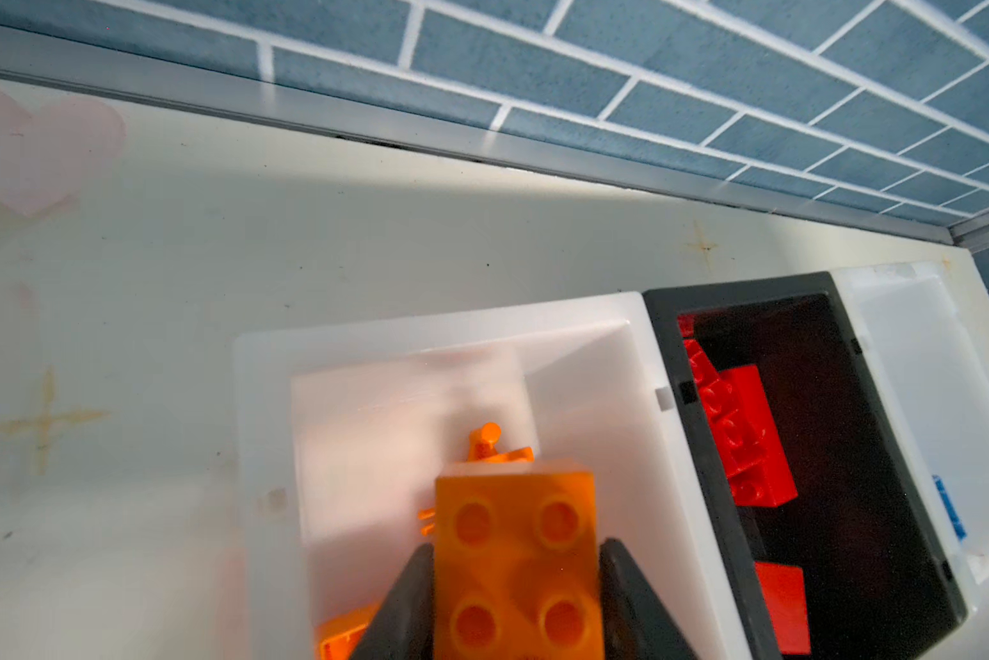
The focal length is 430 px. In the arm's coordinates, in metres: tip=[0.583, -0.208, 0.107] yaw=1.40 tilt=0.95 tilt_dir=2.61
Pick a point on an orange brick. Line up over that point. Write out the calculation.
Orange brick: pixel (516, 565)
Going straight down, the gripper lands at: (518, 546)
Gap right in the image ~ -0.007 m
Gap up in the image ~ -0.001 m
Image right, in the arm's axes = (cos(yaw), sin(yaw)) = (cos(1.40), sin(1.40)) = (0.170, 0.985)
Image up, in the arm's axes = (-sin(yaw), cos(yaw)) = (-0.985, 0.170)
Move = gap right * image right + gap up * image up = -0.007 * (0.170, 0.985) + (-0.001) * (-0.985, 0.170) = (0.000, -0.007) m
Target = tip + move = (0.583, -0.208) + (0.000, -0.007) = (0.583, -0.215) m
Distance to move = sqrt(0.000**2 + (-0.007)**2) = 0.007 m
Lined up before moving (within 0.02 m)? 0.007 < 0.02, so yes
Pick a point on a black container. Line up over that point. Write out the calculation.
Black container: pixel (854, 530)
Going straight down, the gripper lands at: (518, 546)
Gap right in the image ~ 0.188 m
Gap up in the image ~ -0.004 m
Image right, in the arm's axes = (cos(yaw), sin(yaw)) = (cos(1.40), sin(1.40)) = (0.170, 0.985)
Image up, in the arm's axes = (-sin(yaw), cos(yaw)) = (-0.985, 0.170)
Move = gap right * image right + gap up * image up = 0.188 * (0.170, 0.985) + (-0.004) * (-0.985, 0.170) = (0.036, 0.184) m
Target = tip + move = (0.583, -0.208) + (0.036, 0.184) = (0.619, -0.024) m
Distance to move = sqrt(0.036**2 + 0.184**2) = 0.187 m
Lined up before moving (within 0.02 m)? 0.187 >= 0.02, so no
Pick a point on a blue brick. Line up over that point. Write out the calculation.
Blue brick: pixel (461, 52)
Going straight down, the gripper lands at: (518, 546)
Gap right in the image ~ -0.006 m
Gap up in the image ~ 0.203 m
Image right, in the arm's axes = (cos(yaw), sin(yaw)) = (cos(1.40), sin(1.40)) = (0.170, 0.985)
Image up, in the arm's axes = (-sin(yaw), cos(yaw)) = (-0.985, 0.170)
Move = gap right * image right + gap up * image up = -0.006 * (0.170, 0.985) + 0.203 * (-0.985, 0.170) = (-0.201, 0.029) m
Target = tip + move = (0.583, -0.208) + (-0.201, 0.029) = (0.382, -0.179) m
Distance to move = sqrt((-0.201)**2 + 0.029**2) = 0.203 m
Lined up before moving (within 0.02 m)? 0.203 >= 0.02, so no
